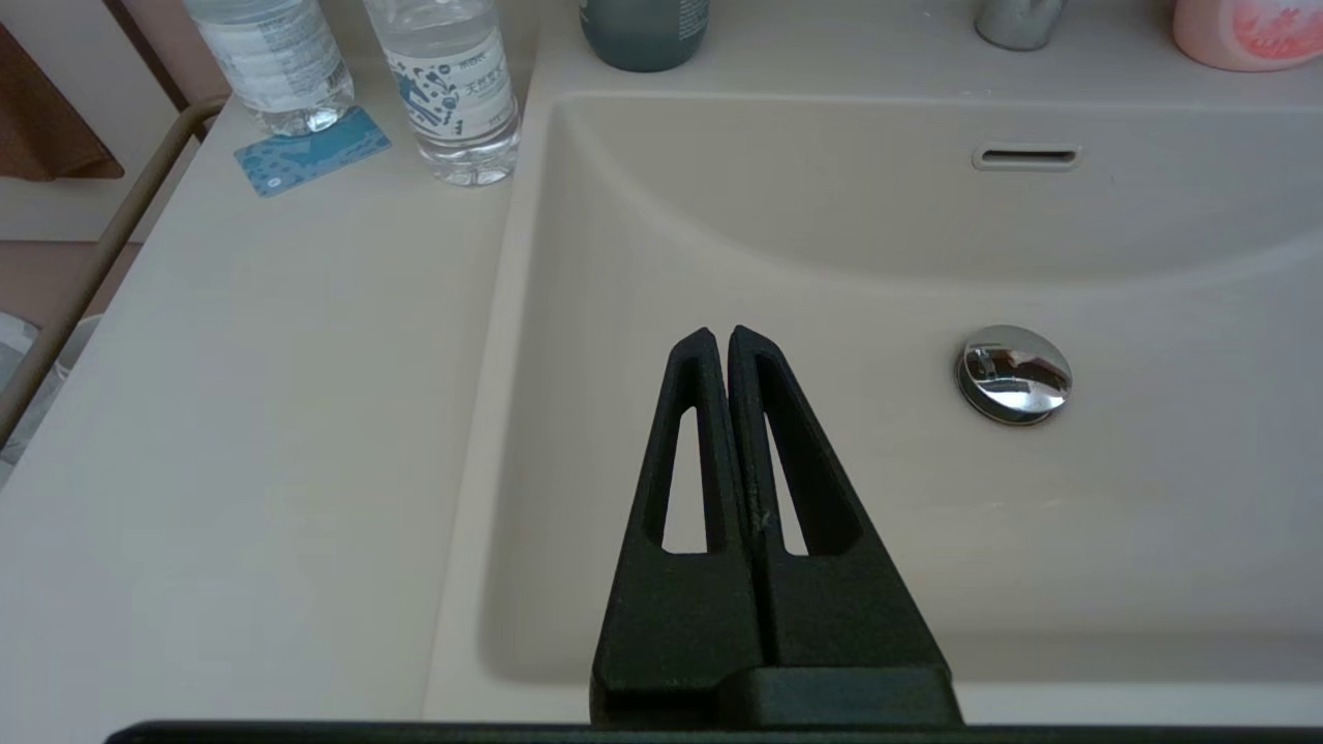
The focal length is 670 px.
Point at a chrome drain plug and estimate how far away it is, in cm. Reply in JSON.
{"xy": [1013, 370], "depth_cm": 42.0}
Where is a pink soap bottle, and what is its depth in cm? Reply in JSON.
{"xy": [1242, 34], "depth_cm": 38.3}
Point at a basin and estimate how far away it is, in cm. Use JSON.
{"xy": [1100, 535], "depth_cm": 36.9}
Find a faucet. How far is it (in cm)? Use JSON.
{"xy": [1017, 37], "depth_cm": 41.4}
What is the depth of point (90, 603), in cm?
28.4
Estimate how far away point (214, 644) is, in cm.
27.5
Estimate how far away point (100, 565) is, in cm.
29.3
